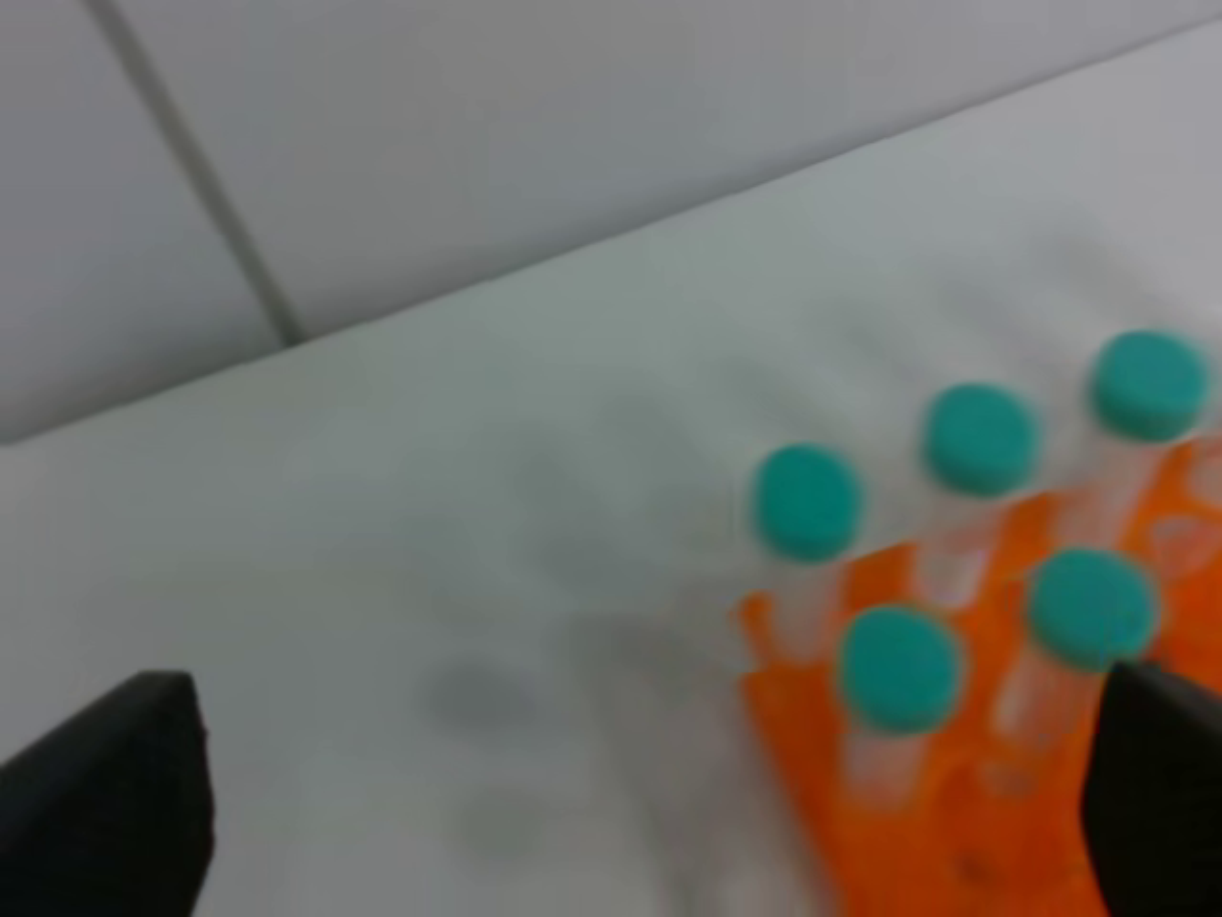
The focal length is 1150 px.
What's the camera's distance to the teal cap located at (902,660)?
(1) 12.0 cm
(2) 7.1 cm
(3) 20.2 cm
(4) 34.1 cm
3
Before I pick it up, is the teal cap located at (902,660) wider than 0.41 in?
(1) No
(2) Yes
2
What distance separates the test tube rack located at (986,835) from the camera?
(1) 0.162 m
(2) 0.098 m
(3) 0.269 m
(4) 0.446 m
3
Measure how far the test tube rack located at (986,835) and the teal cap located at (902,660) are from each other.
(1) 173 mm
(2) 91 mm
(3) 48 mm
2
